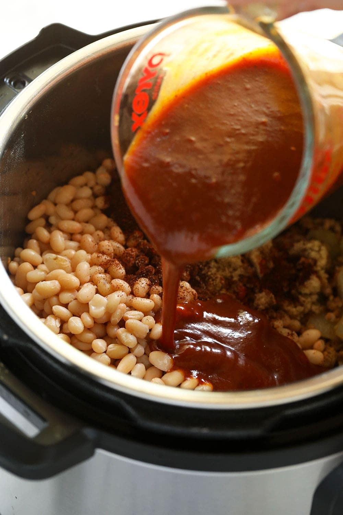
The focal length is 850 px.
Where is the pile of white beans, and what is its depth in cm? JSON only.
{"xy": [91, 282], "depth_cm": 47.8}
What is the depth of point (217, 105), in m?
0.401
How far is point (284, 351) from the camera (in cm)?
46.2
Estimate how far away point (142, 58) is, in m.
0.410
